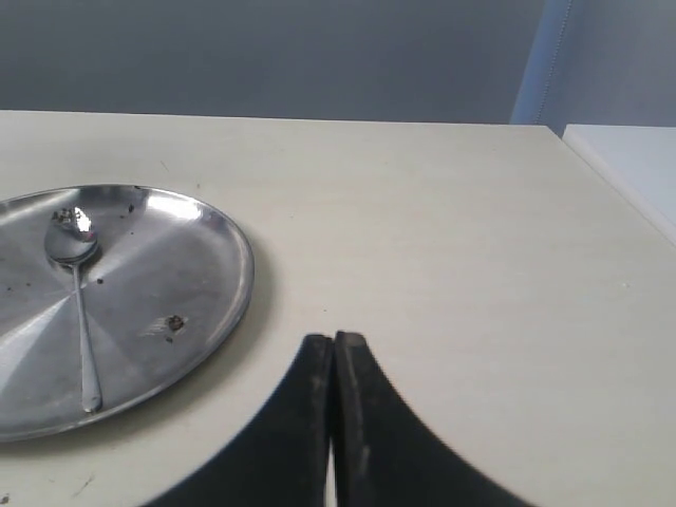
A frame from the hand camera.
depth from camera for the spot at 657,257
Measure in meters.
Maybe 0.482 meters.

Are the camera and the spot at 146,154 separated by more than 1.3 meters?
no

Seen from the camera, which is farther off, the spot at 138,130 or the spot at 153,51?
The spot at 153,51 is farther.

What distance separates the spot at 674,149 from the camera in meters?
Looks like 0.683 meters.

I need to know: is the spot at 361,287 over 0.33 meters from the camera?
yes

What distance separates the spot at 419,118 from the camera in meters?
Looks like 0.889 meters.

